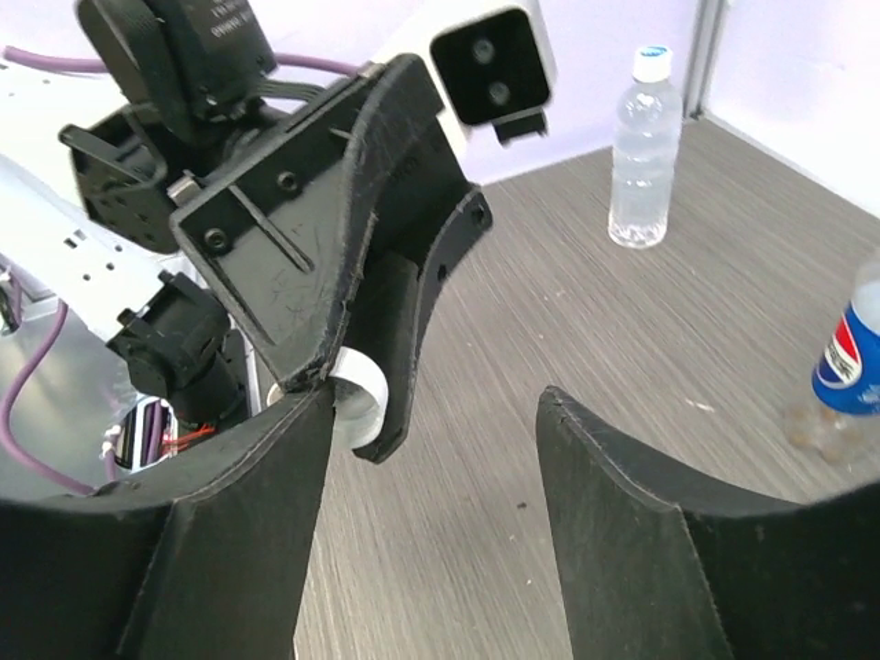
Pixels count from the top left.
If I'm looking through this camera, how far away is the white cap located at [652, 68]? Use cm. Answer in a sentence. From the look of it, the white cap located at [652, 68] is 48.6 centimetres from the camera.
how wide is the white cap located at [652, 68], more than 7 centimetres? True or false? false
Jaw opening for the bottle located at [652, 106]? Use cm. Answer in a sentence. Side to side, the width of the bottle located at [652, 106] is about 6.2 centimetres.
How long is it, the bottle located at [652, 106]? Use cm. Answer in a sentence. The length of the bottle located at [652, 106] is about 21.2 centimetres.
